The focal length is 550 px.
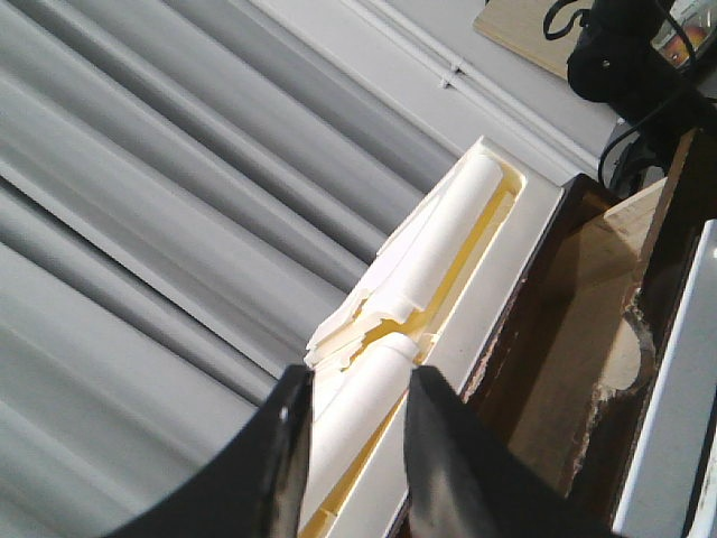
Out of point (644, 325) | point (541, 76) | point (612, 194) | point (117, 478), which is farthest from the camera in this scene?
point (541, 76)

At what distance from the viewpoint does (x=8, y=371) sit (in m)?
0.728

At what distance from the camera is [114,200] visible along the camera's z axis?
33.59 inches

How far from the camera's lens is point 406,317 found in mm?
339

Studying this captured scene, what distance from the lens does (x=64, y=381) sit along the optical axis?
0.764 metres

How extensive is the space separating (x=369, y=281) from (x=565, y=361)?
0.166 metres

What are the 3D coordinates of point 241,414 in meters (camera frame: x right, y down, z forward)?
(-0.165, 0.235, 0.779)

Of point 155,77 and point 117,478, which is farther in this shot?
point 155,77

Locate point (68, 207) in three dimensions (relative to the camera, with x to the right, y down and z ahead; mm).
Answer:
(-419, -56, 805)

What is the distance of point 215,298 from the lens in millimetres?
845

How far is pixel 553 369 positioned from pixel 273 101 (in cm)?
73.2

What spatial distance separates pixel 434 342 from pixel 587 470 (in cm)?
12.9

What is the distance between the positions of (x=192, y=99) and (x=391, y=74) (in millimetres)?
388

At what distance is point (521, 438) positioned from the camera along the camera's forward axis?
1.322 ft

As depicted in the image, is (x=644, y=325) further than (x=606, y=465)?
Yes

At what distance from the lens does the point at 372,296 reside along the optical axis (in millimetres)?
383

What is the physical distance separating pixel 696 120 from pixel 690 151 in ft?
0.629

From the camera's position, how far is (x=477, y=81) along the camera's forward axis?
1.135 m

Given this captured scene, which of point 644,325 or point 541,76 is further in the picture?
point 541,76

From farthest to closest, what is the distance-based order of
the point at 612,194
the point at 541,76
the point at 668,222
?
the point at 541,76 > the point at 612,194 > the point at 668,222

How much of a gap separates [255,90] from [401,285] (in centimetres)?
74.5

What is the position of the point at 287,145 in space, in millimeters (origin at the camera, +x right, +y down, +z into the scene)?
(-131, -185, 1008)

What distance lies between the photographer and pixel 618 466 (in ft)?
0.746
